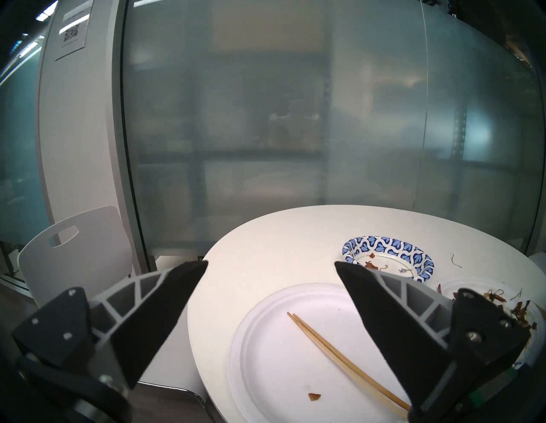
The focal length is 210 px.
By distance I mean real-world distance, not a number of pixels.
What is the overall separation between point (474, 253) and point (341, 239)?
0.366m

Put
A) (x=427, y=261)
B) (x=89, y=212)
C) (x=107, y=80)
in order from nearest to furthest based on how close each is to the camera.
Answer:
(x=427, y=261), (x=89, y=212), (x=107, y=80)

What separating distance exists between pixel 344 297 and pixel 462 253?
40.4cm

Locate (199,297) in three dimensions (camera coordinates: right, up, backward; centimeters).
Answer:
(-12.8, -15.6, -35.6)

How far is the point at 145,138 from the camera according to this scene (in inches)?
33.56

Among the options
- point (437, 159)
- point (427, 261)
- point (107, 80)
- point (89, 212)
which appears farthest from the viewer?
point (437, 159)

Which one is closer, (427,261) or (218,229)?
(427,261)

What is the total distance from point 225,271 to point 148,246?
2.608 feet

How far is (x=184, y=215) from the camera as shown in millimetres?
975

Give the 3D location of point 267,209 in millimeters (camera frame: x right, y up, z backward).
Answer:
(-21, 1, -985)

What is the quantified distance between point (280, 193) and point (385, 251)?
22.18 inches

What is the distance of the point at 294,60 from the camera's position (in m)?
0.780

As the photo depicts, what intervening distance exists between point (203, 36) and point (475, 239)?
1227 mm

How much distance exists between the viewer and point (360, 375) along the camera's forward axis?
21.7 centimetres

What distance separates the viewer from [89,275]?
1.932 feet

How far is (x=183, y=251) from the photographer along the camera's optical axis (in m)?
1.034

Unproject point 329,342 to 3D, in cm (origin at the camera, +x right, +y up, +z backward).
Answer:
(7.9, -18.3, -26.8)

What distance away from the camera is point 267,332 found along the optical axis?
286 millimetres

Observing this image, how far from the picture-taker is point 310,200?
3.202 feet

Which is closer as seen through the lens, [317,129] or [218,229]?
[317,129]

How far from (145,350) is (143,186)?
1.032 meters

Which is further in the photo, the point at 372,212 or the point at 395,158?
the point at 395,158

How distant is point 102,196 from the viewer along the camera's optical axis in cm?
84.6
